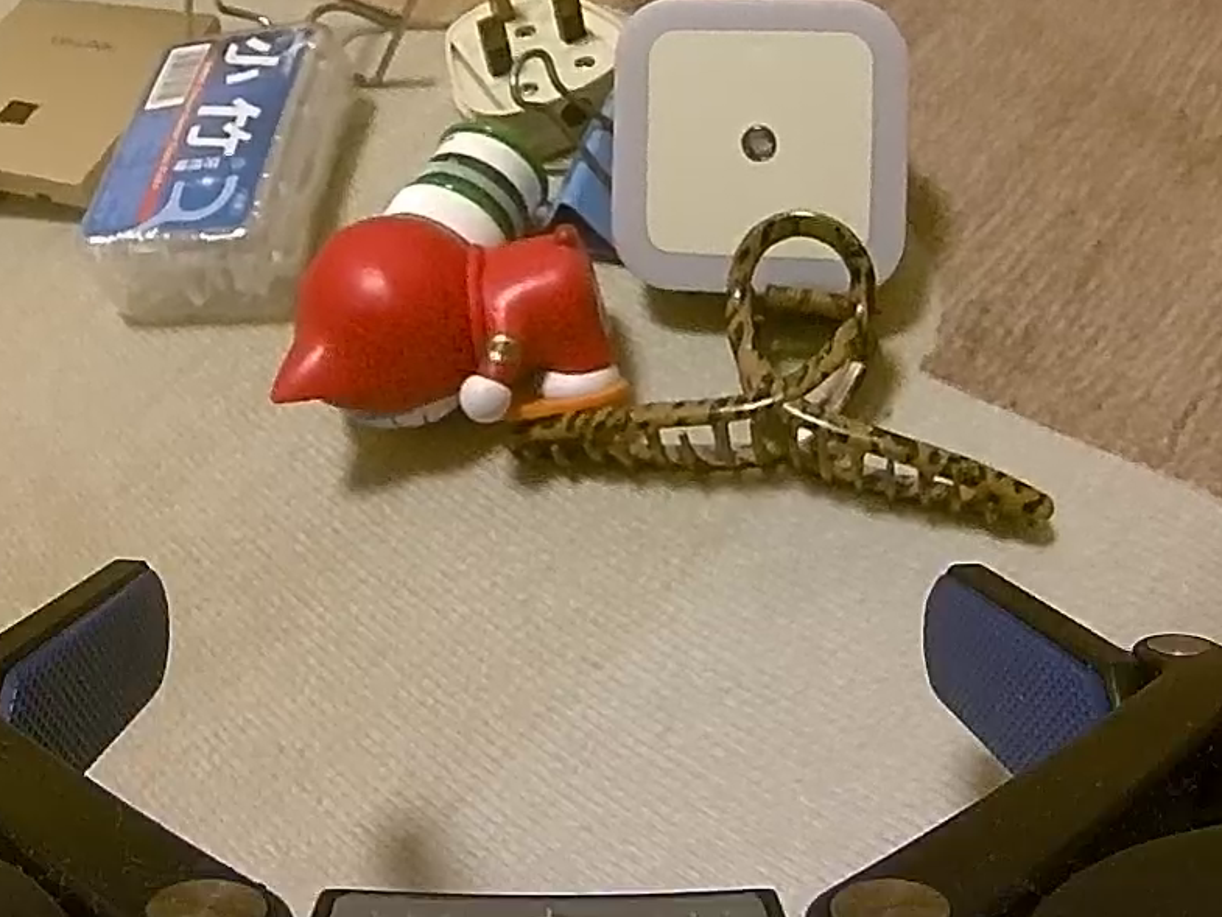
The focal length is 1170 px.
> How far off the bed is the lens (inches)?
8.3 inches.
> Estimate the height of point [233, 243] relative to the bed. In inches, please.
1.0 inches.
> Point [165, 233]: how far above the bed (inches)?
1.1 inches.
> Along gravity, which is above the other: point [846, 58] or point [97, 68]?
Point [846, 58].
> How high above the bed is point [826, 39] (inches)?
2.0 inches.
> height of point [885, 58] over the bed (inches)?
1.9 inches.
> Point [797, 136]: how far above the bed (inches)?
1.4 inches.
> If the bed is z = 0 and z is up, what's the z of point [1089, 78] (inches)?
0.0 inches.
